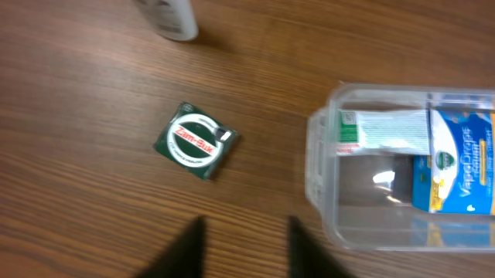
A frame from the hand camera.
The gripper's remaining advance to be level with the container seen at (358,185) is 173 mm.
The left/right displacement of the green packet seen at (195,141) relative to the tool tip is 55 mm to the left.
Only counting the approach direction, the green packet seen at (195,141) is forward of the fingertip plane by 165 mm.
Compared with the fingertips, the container seen at (358,185) sits off to the side by 131 mm to the right.
